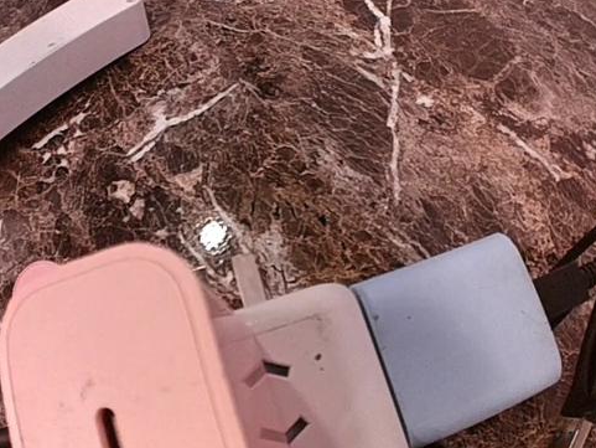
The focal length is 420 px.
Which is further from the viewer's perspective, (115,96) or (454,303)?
(115,96)

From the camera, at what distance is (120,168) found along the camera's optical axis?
8.13 inches

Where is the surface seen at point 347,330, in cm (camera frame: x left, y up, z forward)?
(-1.0, -2.1, 8.1)

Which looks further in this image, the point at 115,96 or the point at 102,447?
the point at 115,96

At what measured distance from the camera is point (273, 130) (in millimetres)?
207

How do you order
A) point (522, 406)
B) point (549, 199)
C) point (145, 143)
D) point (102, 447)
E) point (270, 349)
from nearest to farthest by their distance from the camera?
point (102, 447), point (270, 349), point (522, 406), point (549, 199), point (145, 143)

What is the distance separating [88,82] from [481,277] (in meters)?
0.247

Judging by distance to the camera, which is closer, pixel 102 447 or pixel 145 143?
pixel 102 447

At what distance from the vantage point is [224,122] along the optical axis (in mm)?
212

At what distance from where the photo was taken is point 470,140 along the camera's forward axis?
7.77 inches

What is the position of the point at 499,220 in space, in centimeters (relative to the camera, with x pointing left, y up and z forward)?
(-9.2, 0.3, 18.0)

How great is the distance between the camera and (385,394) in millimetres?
77

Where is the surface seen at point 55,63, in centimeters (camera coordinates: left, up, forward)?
(13.6, 9.3, 20.2)

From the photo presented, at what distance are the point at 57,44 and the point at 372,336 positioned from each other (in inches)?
8.93

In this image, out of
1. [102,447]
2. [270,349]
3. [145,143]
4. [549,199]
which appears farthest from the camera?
[145,143]

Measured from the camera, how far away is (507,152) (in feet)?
0.635

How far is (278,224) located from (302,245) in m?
0.015

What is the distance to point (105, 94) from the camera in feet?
0.752

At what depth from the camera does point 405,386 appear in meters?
0.084

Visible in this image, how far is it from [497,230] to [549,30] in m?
0.160

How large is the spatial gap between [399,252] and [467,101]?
95 millimetres

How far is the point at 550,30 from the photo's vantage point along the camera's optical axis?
0.228m
